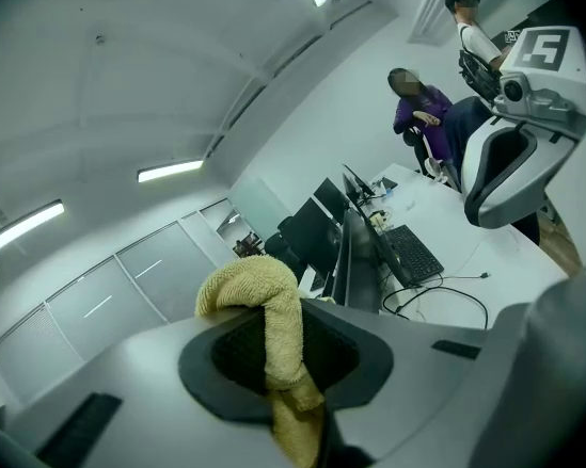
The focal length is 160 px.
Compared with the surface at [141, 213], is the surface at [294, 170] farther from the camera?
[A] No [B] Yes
[B] Yes
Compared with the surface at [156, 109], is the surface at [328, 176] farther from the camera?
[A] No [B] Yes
[B] Yes
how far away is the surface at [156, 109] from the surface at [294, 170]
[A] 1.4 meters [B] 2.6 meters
[B] 2.6 meters
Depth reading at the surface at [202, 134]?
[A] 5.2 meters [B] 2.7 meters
[B] 2.7 meters
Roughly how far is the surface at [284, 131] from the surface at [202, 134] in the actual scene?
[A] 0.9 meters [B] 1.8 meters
[B] 1.8 meters
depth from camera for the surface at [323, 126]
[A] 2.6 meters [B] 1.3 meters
[A] 2.6 meters
